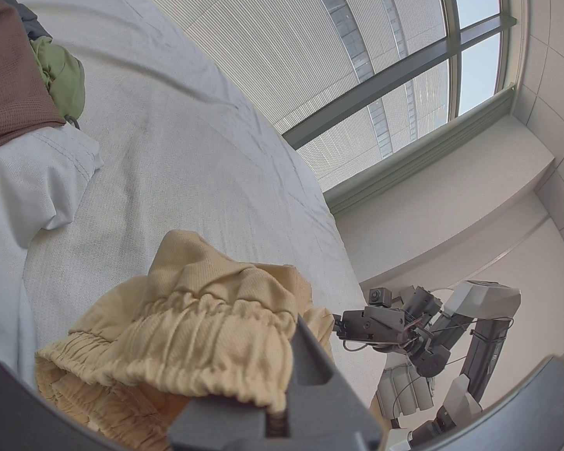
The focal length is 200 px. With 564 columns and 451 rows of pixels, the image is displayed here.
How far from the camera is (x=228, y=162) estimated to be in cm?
43.7

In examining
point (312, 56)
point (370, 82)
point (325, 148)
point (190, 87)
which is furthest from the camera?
point (325, 148)

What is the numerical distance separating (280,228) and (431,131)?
83.41 inches

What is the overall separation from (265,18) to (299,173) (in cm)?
86.0

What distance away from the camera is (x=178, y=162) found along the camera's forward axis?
0.289 m

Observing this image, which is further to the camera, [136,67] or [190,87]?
[190,87]

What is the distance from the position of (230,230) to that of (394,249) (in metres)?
1.978

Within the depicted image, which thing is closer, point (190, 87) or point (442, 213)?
point (190, 87)

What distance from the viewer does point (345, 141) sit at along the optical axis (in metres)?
1.525

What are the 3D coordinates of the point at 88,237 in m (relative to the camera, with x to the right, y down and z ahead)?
(-0.176, 0.016, 0.139)

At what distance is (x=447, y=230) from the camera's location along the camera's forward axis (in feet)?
5.476

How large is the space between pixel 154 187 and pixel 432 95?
6.958 feet

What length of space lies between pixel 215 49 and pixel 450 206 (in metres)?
2.342

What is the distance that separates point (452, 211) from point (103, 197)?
7.888ft

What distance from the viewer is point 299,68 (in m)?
0.998

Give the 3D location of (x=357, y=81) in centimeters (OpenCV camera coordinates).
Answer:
(54.8, -99.9, 116.9)

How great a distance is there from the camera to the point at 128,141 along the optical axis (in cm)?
21.3

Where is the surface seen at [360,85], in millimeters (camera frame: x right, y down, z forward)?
(585, -995, 1200)

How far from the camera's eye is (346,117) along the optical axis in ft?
4.238

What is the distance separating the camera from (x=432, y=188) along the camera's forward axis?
178.8 cm

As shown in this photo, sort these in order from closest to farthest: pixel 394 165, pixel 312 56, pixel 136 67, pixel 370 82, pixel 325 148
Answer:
pixel 136 67 → pixel 312 56 → pixel 370 82 → pixel 325 148 → pixel 394 165

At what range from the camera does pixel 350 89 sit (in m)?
1.214

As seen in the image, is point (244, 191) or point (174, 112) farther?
point (244, 191)
